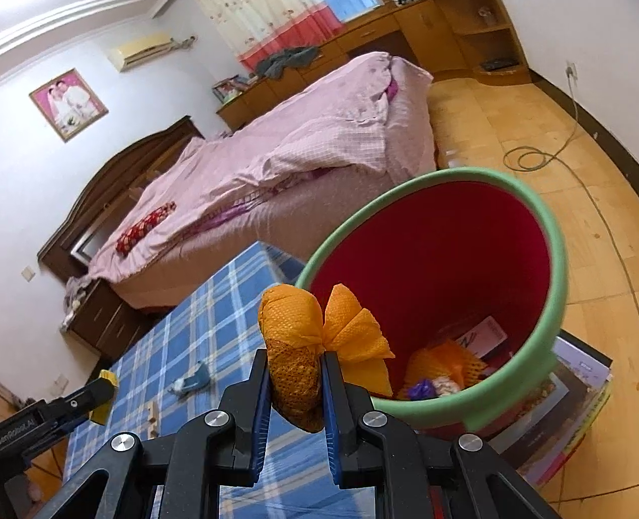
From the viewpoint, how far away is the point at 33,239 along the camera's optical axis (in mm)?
1512

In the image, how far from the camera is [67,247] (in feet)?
5.622

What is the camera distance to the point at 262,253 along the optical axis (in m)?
0.469

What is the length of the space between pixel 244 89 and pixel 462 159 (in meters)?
2.821

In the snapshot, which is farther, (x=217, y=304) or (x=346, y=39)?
(x=346, y=39)

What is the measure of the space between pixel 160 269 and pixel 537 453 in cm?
149.2

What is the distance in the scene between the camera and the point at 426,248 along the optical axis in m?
0.353

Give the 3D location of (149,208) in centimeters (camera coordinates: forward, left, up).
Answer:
(194.4, 118.9, 37.7)

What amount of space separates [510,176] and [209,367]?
372 millimetres

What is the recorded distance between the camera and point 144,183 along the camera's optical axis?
7.520 feet

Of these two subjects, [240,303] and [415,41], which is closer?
[240,303]

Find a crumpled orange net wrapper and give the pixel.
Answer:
[301, 337]

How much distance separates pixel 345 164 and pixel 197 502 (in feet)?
2.486

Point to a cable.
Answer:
(538,151)

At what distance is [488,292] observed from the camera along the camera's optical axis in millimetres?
369

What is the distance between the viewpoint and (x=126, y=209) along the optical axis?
213.1 centimetres

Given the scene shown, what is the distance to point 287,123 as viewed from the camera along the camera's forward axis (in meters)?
1.432

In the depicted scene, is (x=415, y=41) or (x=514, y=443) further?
(x=415, y=41)

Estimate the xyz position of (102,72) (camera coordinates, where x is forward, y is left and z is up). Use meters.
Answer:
(2.070, 2.054, 1.893)
